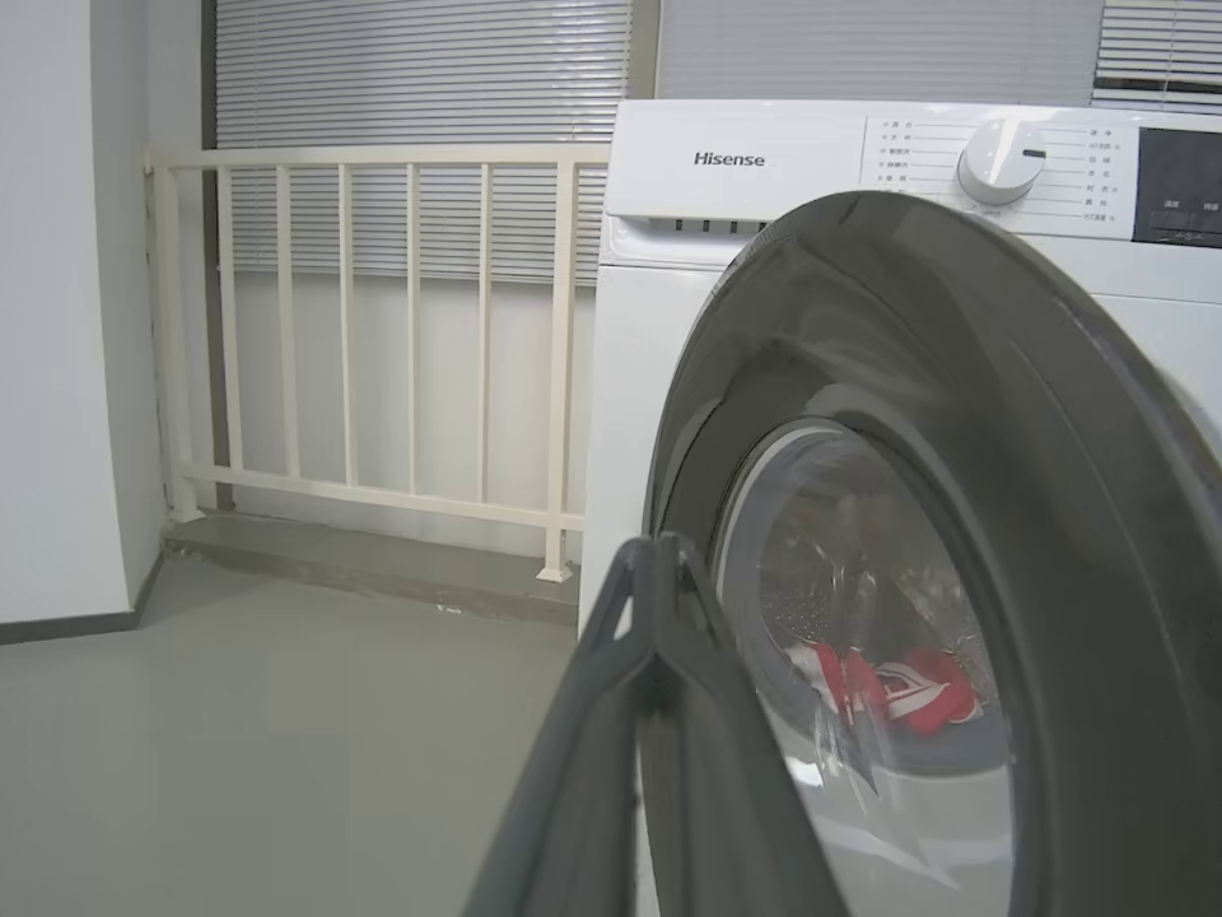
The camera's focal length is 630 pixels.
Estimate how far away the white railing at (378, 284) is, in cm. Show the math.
Real size ≈ 67.4 cm
Endpoints: (378, 145), (378, 504)
Apparent size = 504 - 145 = 359 px
Distance from the camera = focal length · real size / apparent size = 630 · 67.4 / 359 = 118.3 cm
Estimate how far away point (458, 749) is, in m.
0.832
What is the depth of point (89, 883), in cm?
57.1
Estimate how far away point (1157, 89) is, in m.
1.096
